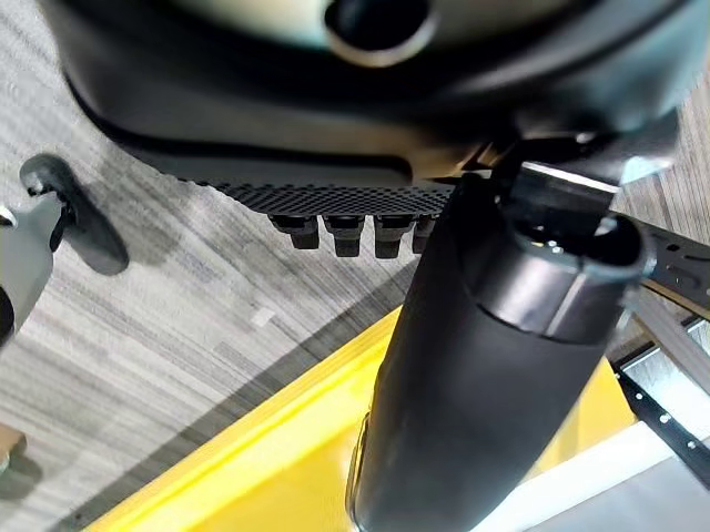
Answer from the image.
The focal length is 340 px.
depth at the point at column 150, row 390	24.0 in
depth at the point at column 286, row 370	24.5 in
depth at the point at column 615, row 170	1.6 in
